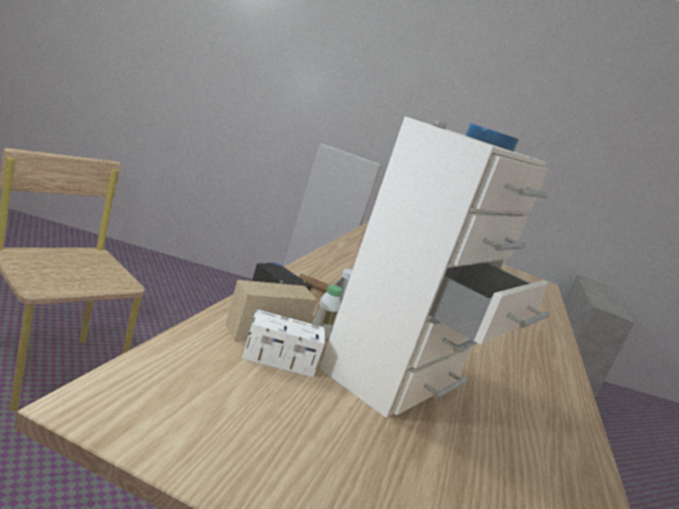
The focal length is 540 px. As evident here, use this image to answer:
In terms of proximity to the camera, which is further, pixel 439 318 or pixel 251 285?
pixel 251 285

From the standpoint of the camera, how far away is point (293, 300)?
3.352 feet

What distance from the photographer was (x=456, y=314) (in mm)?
839

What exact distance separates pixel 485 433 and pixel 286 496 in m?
0.437

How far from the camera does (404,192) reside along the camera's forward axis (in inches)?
34.29

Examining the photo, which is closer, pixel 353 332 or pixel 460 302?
pixel 460 302

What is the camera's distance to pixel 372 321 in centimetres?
92.2

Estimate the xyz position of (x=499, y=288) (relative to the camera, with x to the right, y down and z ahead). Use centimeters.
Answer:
(30.7, 6.5, 102.3)

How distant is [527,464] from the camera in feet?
2.992

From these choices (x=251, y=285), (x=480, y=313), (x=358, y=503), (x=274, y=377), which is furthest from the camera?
(x=251, y=285)

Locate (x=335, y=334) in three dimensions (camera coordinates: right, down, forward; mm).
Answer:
(-6, 146, 972)

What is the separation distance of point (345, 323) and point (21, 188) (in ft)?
5.354

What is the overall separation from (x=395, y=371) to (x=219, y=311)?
0.398m

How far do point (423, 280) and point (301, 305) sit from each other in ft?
0.919

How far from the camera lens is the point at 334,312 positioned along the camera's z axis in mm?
1106

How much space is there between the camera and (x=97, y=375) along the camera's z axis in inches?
30.95

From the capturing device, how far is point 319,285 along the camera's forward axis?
53.23 inches
